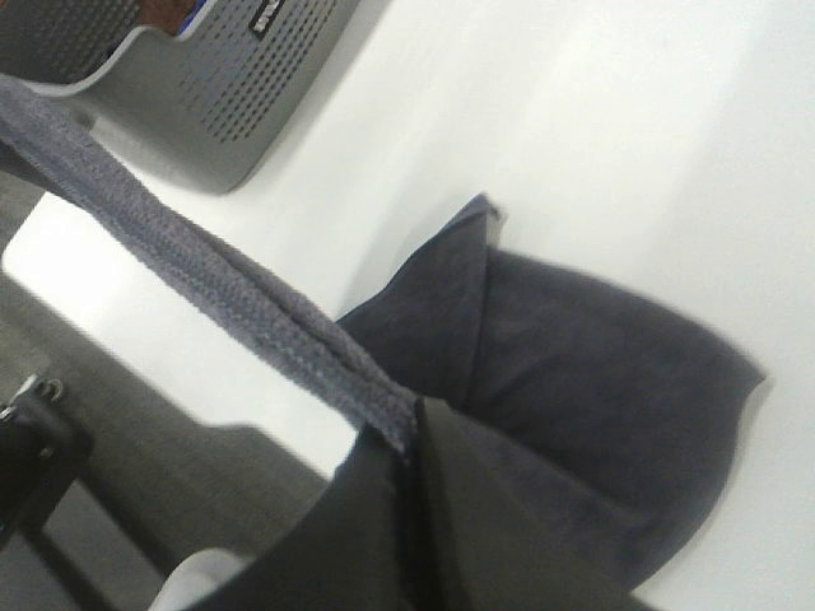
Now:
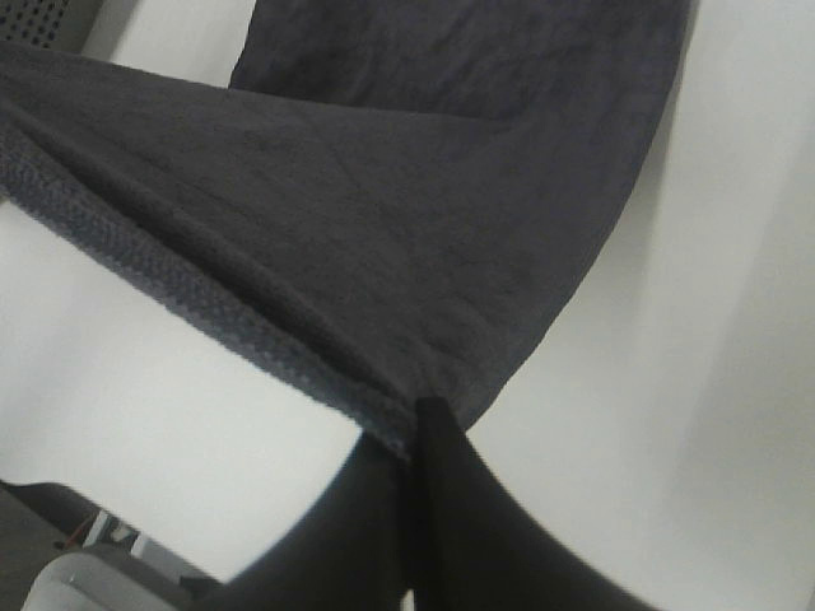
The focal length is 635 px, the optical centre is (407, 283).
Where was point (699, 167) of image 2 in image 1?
out of view
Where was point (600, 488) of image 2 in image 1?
[791, 423]
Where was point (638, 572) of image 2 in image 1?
out of view
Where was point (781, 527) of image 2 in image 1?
out of view
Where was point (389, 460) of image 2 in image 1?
on the gripper
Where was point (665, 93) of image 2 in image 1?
out of view
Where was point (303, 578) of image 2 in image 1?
on the gripper
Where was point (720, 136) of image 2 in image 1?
out of view
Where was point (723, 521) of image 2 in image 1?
out of view
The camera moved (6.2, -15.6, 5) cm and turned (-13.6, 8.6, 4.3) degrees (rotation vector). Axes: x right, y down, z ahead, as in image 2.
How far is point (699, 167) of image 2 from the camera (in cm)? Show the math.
In image 1: out of view, so can't triangulate
Estimated depth ≈ 40.4 cm
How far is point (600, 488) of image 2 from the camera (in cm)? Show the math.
In image 1: (791, 423)
Lens distortion: small
Corrected for the turn = (791, 423) rotated by (13.6, -8.6, -4.3) degrees = (668, 242)
Disparity in y = 242 − 488 = -246 px
Pixels from centre = 242 − 283 = -41 px
Depth = (focal length × move down − pixels from centre × move ahead) ÷ disparity = (635 × (-15.6) − (-41) × 5) ÷ (-246) = (-9906 − (-205)) ÷ (-246) = -9701 ÷ (-246) = 39.4 cm
